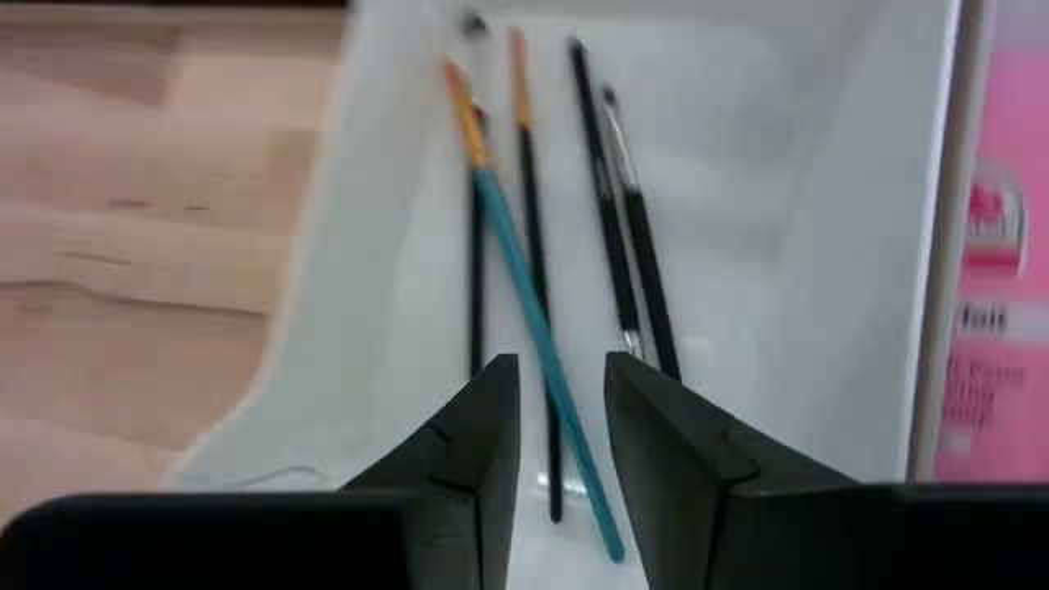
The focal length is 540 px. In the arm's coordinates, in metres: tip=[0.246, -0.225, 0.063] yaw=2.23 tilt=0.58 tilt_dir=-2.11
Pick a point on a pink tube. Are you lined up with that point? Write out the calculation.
Pink tube: pixel (992, 246)
Going straight down, the gripper lands at: (603, 387)
Error right in the image: about 0.093 m
Error up in the image: about 0.030 m
Image right, in the arm's axes = (cos(yaw), sin(yaw)) = (cos(2.23), sin(2.23)) = (-0.612, 0.790)
Image up, in the arm's axes = (-sin(yaw), cos(yaw)) = (-0.790, -0.612)
Move = error right * image right + error up * image up = 0.093 * (-0.612, 0.790) + 0.030 * (-0.790, -0.612) = (-0.081, 0.055) m
New position = tip + move = (0.246, -0.225) + (-0.081, 0.055) = (0.165, -0.170) m
Distance to move = sqrt((-0.081)^2 + 0.055^2) = 0.098 m
Lined up (within 0.02 m)? 0.098 >= 0.02, so no
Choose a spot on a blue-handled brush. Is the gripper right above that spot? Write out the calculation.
Blue-handled brush: pixel (528, 287)
Going straight down, the gripper lands at: (603, 387)
Error right in the image: about -0.024 m
Error up in the image: about 0.033 m
Image right, in the arm's axes = (cos(yaw), sin(yaw)) = (cos(2.23), sin(2.23)) = (-0.612, 0.790)
Image up, in the arm's axes = (-sin(yaw), cos(yaw)) = (-0.790, -0.612)
Move = error right * image right + error up * image up = -0.024 * (-0.612, 0.790) + 0.033 * (-0.790, -0.612) = (-0.011, -0.039) m
New position = tip + move = (0.246, -0.225) + (-0.011, -0.039) = (0.235, -0.264) m
Distance to move = sqrt((-0.011)^2 + (-0.039)^2) = 0.041 m
Lined up (within 0.02 m)? 0.041 >= 0.02, so no
